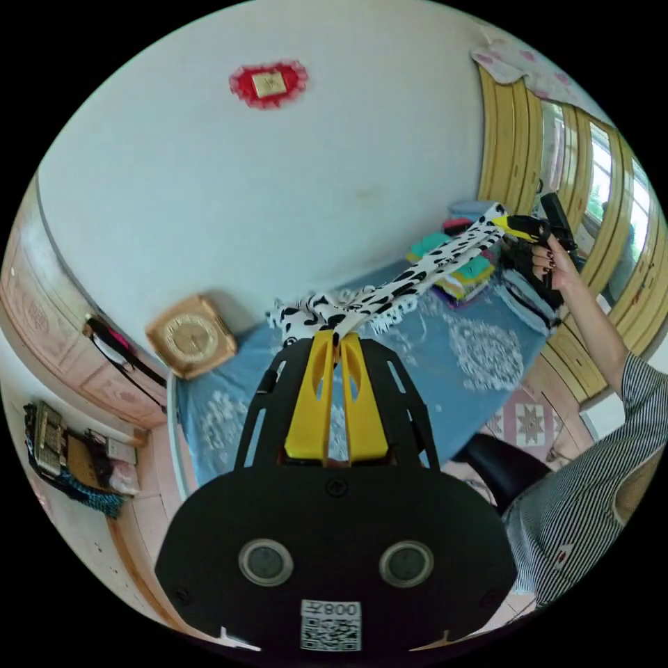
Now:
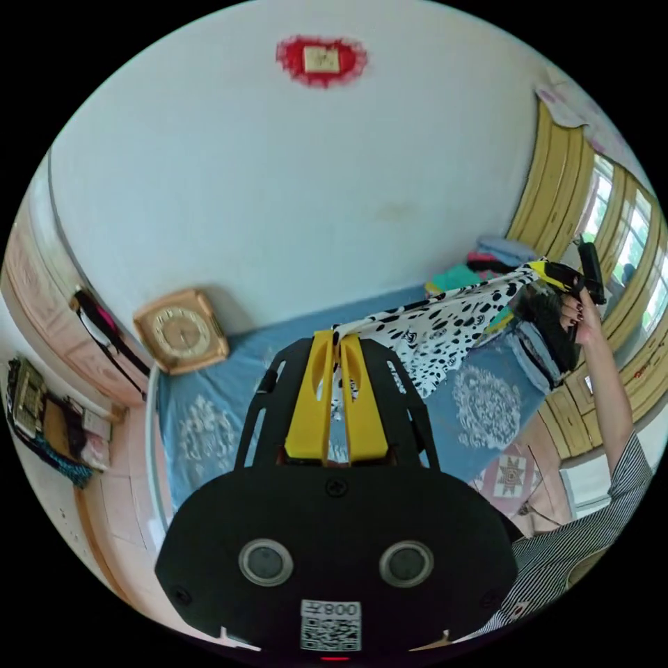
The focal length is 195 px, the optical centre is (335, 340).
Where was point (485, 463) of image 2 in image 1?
[497, 407]
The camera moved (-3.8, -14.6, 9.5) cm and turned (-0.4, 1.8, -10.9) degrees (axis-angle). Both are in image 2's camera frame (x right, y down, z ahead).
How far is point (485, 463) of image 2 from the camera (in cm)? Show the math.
Match in image 1: (497, 407)
Lens distortion: too large to triangulate
Depth ~ 69.1 cm
